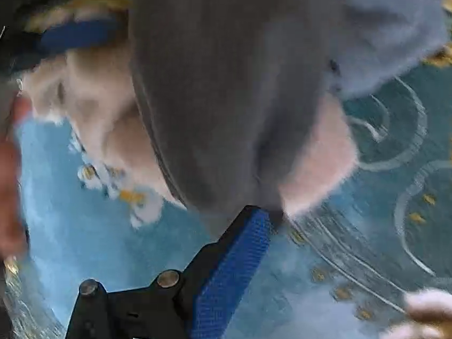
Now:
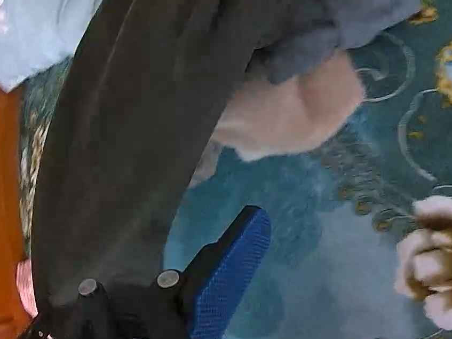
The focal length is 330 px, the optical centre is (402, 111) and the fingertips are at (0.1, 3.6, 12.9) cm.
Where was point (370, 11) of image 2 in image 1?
[388, 47]
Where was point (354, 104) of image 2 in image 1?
[342, 167]
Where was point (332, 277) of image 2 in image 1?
out of view
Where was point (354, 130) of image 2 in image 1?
[337, 203]
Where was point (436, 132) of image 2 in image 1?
[442, 218]
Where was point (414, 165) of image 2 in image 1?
[409, 254]
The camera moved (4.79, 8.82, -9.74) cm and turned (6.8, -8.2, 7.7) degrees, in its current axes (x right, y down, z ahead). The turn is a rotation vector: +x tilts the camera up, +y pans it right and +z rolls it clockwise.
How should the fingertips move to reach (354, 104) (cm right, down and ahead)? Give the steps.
Match in image 1: (342, 167)
Lens distortion: small
Corrected for the turn = (342, 167) rotated by (-6.8, 8.2, -7.7) degrees = (400, 212)
Shift in y = 212 - 104 = 108 px
Pixels from centre = 212 - 111 = 101 px
Depth = (focal length * move down - pixels from centre * move ahead) / shift = (330 * 8.82 - 101 * (-9.74)) / 108 = (2910.6 - (-983.74)) / 108 = 3894.34 / 108 = 36.1 cm
Right of the camera = (x - centre x) * depth / focal length = (354 - 402) * 36.1 / 330 = -5.3 cm
Down from the camera = (y - centre y) * depth / focal length = (104 - 111) * 36.1 / 330 = -0.8 cm
From the fingertips = (right, down, depth) - fingertips = (-5.3, -0.8, 36.1) - (0.1, 3.6, 12.9) = (-5.4, -4.4, 23.2) cm
Between the fingers? no
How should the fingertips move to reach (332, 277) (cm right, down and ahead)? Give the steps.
Match in image 1: out of view, so can't triangulate
Depth by eye ≈ 31.5 cm
Right of the camera ≈ -7.5 cm
Down from the camera ≈ 17.8 cm
From the fingertips = (right, down, depth) - fingertips = (-7.5, 17.8, 31.5) - (0.1, 3.6, 12.9) = (-7.6, 14.2, 18.6) cm
Between the fingers? no
